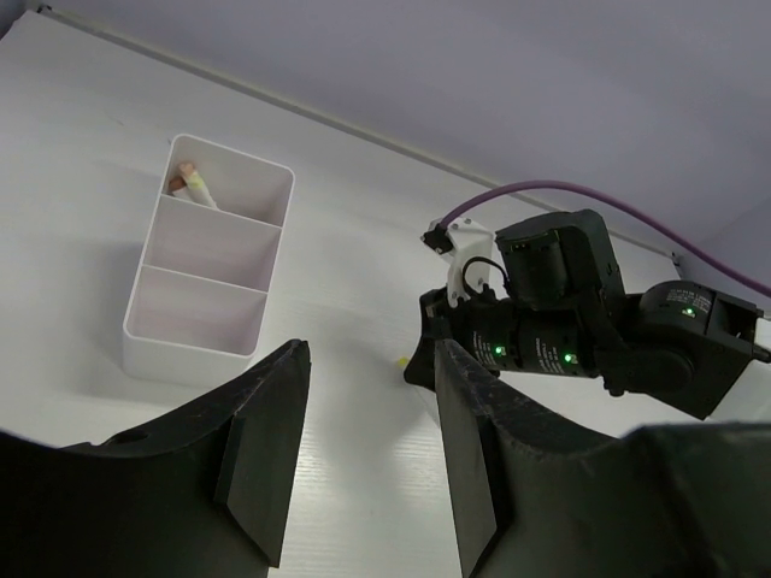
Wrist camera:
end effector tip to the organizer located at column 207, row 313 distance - 27.4 centimetres
